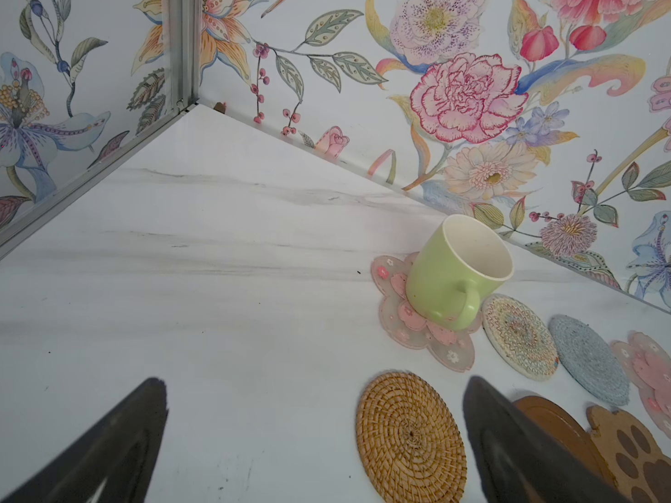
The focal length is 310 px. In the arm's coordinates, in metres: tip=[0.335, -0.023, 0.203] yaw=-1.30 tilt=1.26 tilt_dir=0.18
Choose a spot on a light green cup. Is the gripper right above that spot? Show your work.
Light green cup: pixel (463, 264)
Going straight down, the gripper lands at: (237, 488)
Gap right in the picture ~ 0.178 m
Gap up in the picture ~ 0.150 m
Picture right, in the arm's axes = (cos(yaw), sin(yaw)) = (cos(-1.30), sin(-1.30)) = (0.267, -0.964)
Picture up, in the arm's axes = (-sin(yaw), cos(yaw)) = (0.964, 0.267)
Move = gap right * picture right + gap up * picture up = 0.178 * (0.267, -0.964) + 0.150 * (0.964, 0.267) = (0.192, -0.132) m
Target = tip + move = (0.335, -0.023) + (0.192, -0.132) = (0.527, -0.155) m
Length of the move = sqrt(0.192**2 + (-0.132)**2) = 0.233 m
Lined up (within 0.02 m)? 0.233 >= 0.02, so no
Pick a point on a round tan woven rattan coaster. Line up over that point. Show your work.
Round tan woven rattan coaster: pixel (409, 441)
Going straight down, the gripper lands at: (237, 488)
Gap right in the picture ~ 0.146 m
Gap up in the picture ~ 0.033 m
Picture right, in the arm's axes = (cos(yaw), sin(yaw)) = (cos(-1.30), sin(-1.30)) = (0.267, -0.964)
Picture up, in the arm's axes = (-sin(yaw), cos(yaw)) = (0.964, 0.267)
Move = gap right * picture right + gap up * picture up = 0.146 * (0.267, -0.964) + 0.033 * (0.964, 0.267) = (0.071, -0.132) m
Target = tip + move = (0.335, -0.023) + (0.071, -0.132) = (0.406, -0.155) m
Length of the move = sqrt(0.071**2 + (-0.132)**2) = 0.150 m
Lined up already (within 0.02 m)? 0.150 >= 0.02, so no
